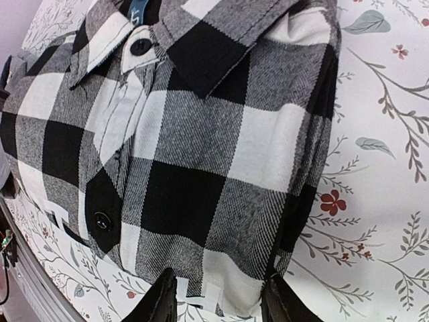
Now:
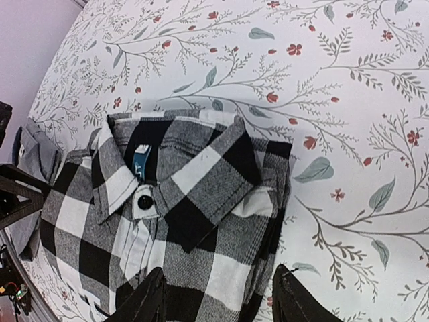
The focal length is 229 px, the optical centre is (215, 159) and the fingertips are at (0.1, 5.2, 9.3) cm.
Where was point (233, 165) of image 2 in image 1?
out of view
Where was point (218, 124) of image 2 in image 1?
out of view
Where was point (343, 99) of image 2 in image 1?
out of view
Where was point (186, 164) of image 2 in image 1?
out of view
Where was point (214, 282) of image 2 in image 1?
[244, 155]
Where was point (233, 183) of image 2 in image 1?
out of view
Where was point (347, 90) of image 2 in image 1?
out of view
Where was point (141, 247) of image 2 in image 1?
[128, 107]
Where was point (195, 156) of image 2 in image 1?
out of view
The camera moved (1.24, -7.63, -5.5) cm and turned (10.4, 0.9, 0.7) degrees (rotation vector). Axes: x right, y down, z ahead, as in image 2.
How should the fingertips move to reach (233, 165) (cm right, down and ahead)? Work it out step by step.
In image 1: out of view, so can't triangulate
Estimated depth ≈ 15.4 cm
Right of the camera = (x - centre x) * depth / focal length = (233 - 215) * 15.4 / 229 = 1.2 cm
Down from the camera = (y - centre y) * depth / focal length = (165 - 159) * 15.4 / 229 = 0.4 cm
Offset = (right, down, depth) - fingertips = (1.2, 0.4, 15.4) - (0.1, 5.2, 9.3) = (1.1, -4.8, 6.1) cm
Is that point where the fingertips would close? no
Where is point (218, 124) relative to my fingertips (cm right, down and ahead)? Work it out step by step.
In image 1: out of view, so can't triangulate
Estimated depth ≈ 17.8 cm
Right of the camera = (x - centre x) * depth / focal length = (218 - 215) * 17.8 / 229 = 0.2 cm
Down from the camera = (y - centre y) * depth / focal length = (124 - 159) * 17.8 / 229 = -2.7 cm
Offset = (right, down, depth) - fingertips = (0.2, -2.7, 17.8) - (0.1, 5.2, 9.3) = (0.1, -7.9, 8.5) cm
Is that point where the fingertips would close? no
